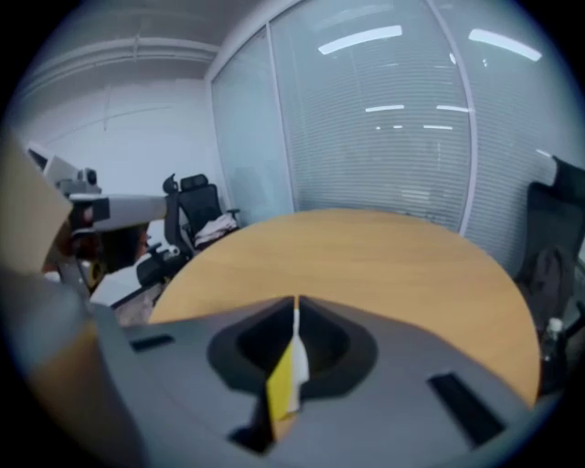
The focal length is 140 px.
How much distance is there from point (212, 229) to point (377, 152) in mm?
1648

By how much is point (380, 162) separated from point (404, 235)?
0.406 meters

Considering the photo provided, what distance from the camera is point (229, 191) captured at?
5.605 ft

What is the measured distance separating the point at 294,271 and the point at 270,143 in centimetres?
104.1

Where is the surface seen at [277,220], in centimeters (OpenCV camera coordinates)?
(-9.3, -5.4, 72.3)

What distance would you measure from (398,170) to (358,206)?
11.35 inches

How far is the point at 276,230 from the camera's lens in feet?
1.940

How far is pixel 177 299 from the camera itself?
249mm

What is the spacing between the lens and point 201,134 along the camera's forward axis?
135.2cm

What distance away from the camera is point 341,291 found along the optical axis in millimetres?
253

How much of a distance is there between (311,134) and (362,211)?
1.842 feet

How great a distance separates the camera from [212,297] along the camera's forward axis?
260mm

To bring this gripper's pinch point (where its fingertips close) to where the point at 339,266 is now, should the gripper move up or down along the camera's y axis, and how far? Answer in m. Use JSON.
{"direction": "down", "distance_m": 0.035}

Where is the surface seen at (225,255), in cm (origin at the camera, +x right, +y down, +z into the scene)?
(-23.4, 8.3, 43.0)

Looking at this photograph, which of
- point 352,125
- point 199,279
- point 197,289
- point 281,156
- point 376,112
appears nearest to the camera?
point 197,289

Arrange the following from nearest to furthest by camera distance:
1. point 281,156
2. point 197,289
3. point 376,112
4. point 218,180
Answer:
point 197,289, point 376,112, point 281,156, point 218,180

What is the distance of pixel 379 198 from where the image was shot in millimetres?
663

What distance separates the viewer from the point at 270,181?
1.146 metres

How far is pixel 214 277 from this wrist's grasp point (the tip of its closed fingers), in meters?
0.311

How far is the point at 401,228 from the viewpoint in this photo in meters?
0.456

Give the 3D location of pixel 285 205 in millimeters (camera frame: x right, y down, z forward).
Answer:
(-78, -217, 1142)

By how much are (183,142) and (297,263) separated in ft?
6.617

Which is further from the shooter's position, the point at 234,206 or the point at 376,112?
the point at 234,206

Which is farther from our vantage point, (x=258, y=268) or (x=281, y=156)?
(x=281, y=156)

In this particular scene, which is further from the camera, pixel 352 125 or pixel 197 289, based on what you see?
pixel 352 125

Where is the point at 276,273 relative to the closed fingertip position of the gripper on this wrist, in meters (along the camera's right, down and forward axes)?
(-0.038, 0.052, 0.220)

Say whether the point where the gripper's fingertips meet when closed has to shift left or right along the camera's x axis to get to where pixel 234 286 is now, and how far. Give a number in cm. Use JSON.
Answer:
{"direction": "left", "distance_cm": 13.4}
